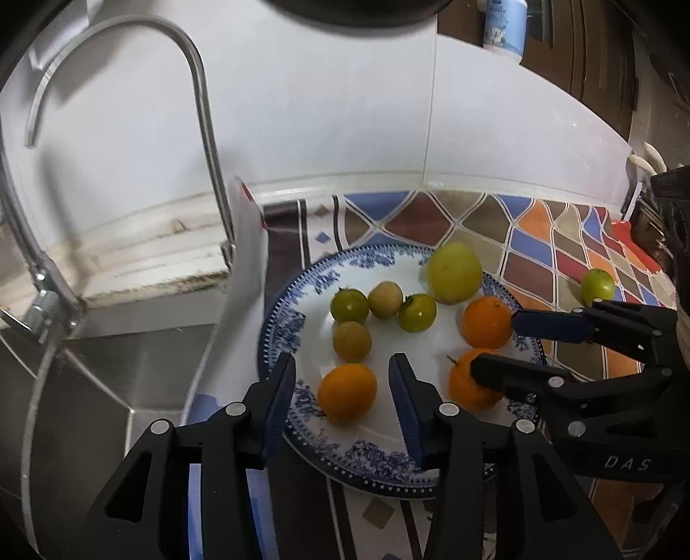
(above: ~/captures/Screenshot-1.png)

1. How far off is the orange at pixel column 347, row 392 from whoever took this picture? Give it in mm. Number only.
132
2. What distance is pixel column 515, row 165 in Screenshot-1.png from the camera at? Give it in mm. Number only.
302
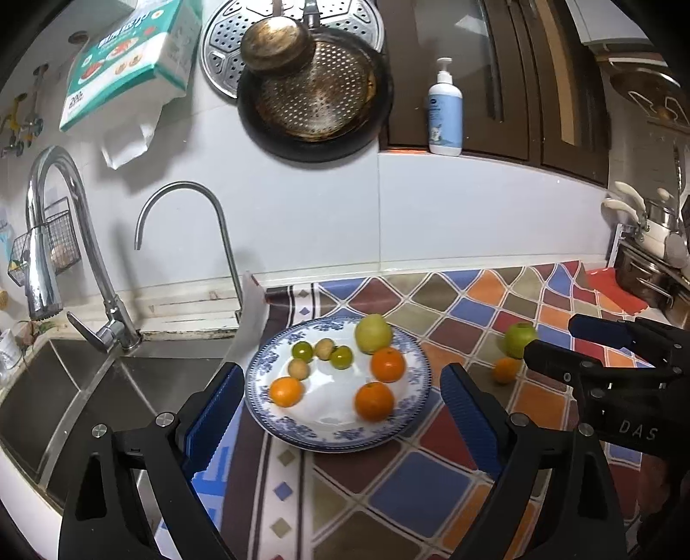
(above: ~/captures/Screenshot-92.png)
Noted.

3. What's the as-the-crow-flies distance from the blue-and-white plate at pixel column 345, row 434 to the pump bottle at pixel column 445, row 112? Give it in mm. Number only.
479
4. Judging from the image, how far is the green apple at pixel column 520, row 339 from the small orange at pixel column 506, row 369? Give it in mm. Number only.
55
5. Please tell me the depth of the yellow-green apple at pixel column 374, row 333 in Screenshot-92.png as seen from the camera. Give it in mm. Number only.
320
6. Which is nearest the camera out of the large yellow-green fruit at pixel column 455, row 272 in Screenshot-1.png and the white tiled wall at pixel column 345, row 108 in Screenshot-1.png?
large yellow-green fruit
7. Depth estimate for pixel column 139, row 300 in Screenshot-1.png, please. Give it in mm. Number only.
244
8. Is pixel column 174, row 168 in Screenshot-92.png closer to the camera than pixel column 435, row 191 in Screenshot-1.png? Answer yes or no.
No.
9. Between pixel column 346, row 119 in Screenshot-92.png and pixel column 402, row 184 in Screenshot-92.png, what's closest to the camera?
pixel column 346, row 119 in Screenshot-92.png
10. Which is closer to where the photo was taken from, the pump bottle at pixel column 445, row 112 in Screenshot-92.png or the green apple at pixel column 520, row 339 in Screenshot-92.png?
green apple
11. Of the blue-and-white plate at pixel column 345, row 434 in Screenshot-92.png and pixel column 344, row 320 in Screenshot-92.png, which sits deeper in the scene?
pixel column 344, row 320 in Screenshot-92.png
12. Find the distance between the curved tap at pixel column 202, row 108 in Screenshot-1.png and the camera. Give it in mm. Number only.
130
